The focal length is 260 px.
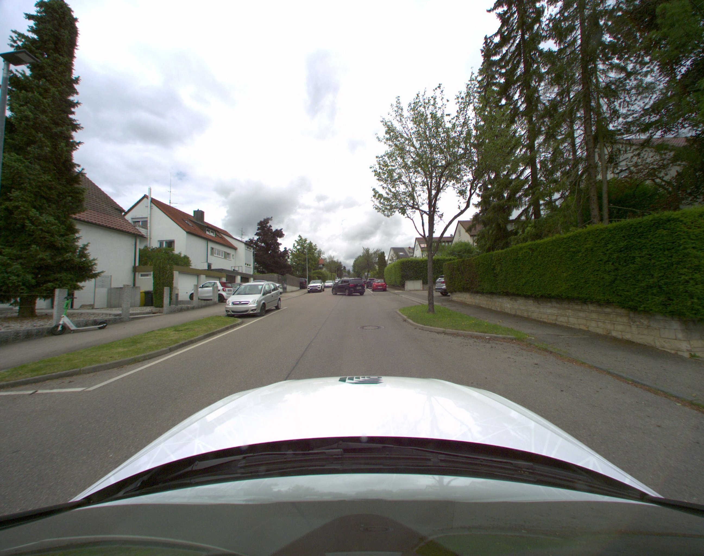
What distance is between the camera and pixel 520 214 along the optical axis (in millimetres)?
11458

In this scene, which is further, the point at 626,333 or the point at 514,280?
the point at 514,280

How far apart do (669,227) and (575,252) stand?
1911 mm

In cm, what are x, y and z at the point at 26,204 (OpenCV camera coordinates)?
(-1082, -234, 864)

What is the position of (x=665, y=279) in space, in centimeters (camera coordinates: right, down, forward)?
(551, 5, 471)

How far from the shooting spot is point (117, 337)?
25.1 feet

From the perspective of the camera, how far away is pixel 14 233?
344 inches

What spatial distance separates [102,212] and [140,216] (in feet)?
44.1

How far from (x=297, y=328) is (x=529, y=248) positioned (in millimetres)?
7690

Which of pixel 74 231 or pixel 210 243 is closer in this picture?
pixel 74 231

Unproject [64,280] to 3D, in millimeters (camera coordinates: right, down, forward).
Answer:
(-10525, 129, 9477)

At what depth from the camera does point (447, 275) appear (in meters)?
15.6

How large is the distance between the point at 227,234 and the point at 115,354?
1693 inches

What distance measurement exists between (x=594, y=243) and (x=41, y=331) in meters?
14.9

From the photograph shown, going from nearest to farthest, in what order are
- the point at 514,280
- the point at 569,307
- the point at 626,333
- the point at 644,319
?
the point at 644,319 < the point at 626,333 < the point at 569,307 < the point at 514,280

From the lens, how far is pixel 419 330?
7600mm

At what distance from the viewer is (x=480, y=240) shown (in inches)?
603

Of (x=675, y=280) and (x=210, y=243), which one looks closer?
(x=675, y=280)

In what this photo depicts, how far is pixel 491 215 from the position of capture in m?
11.7

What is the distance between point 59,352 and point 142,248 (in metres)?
21.4

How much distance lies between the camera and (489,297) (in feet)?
37.9

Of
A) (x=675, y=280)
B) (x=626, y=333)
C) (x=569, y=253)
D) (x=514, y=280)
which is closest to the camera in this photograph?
(x=675, y=280)

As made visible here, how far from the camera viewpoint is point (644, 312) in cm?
528
